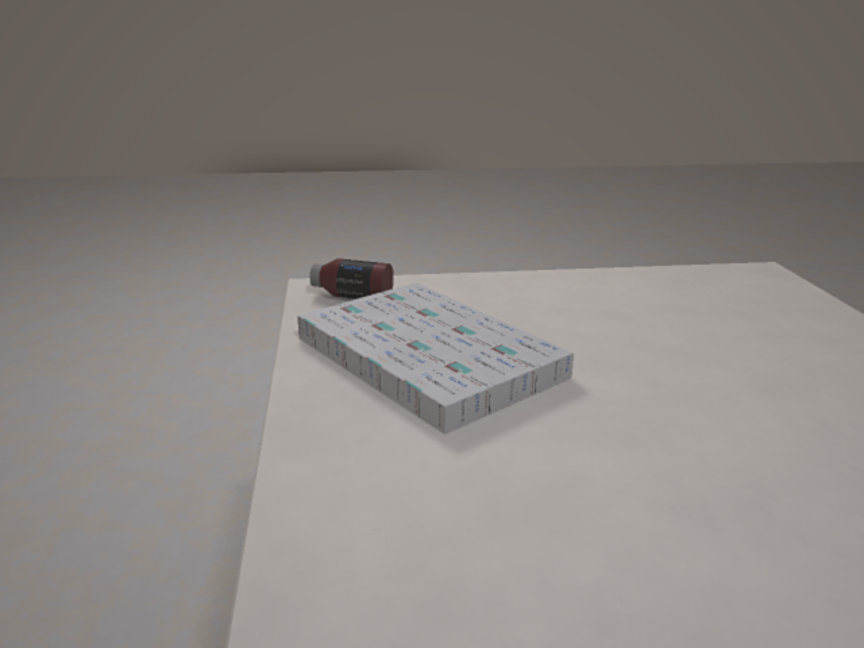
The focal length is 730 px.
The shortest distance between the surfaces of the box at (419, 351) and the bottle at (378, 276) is 1.6 cm.
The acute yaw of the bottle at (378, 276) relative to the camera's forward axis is 74°.
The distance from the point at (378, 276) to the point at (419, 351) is 19.5 cm.
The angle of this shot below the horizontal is 24°.
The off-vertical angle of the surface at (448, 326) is 90°.
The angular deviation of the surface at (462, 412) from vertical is 0°.
